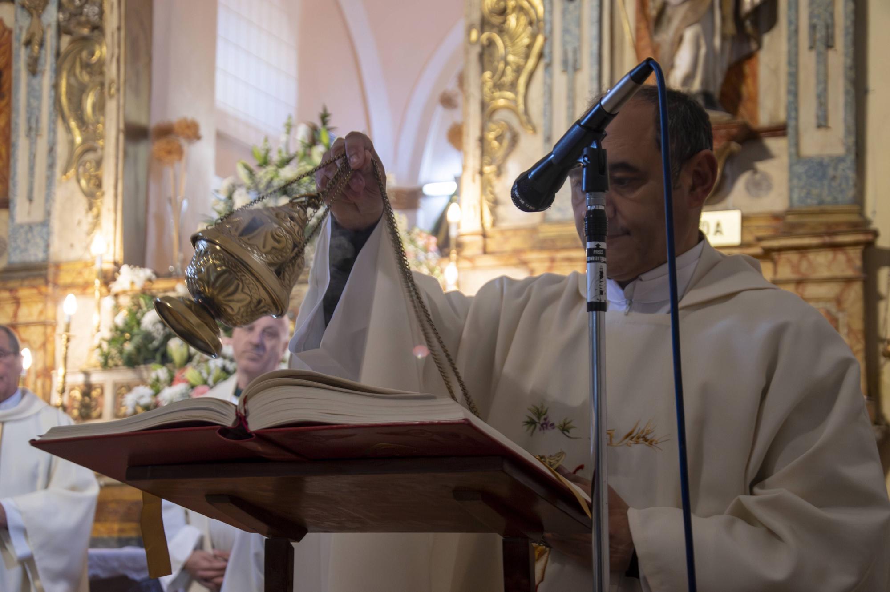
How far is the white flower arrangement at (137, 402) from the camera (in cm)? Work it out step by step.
Edge pixels: (122, 404), (155, 395)
Physical size across the line of sight ≈ 21.4 cm
Apparent size = √((155 - 122)² + (404 - 395)²) = 34 px
Focal length ≈ 910 px
Depth = focal length × physical size / apparent size = 910 × 21.4 / 34 = 572.8 cm
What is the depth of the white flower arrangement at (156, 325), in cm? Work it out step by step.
Edge pixels: (143, 314), (163, 341)
Physical size across the line of sight ≈ 22.8 cm
Apparent size = √((163 - 143)² + (341 - 314)²) = 34 px
Depth = focal length × physical size / apparent size = 910 × 22.8 / 34 = 610.2 cm
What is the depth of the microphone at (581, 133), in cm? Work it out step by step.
Edge pixels: (515, 206), (655, 67)
Physical size across the line of sight ≈ 33.6 cm
Apparent size = √((655 - 515)² + (206 - 67)²) = 197 px
Depth = focal length × physical size / apparent size = 910 × 33.6 / 197 = 155.2 cm
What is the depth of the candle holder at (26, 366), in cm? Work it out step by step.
Edge pixels: (25, 347), (26, 380)
Physical size across the line of sight ≈ 22.8 cm
Apparent size = √((26 - 25)² + (380 - 347)²) = 33 px
Depth = focal length × physical size / apparent size = 910 × 22.8 / 33 = 628.7 cm
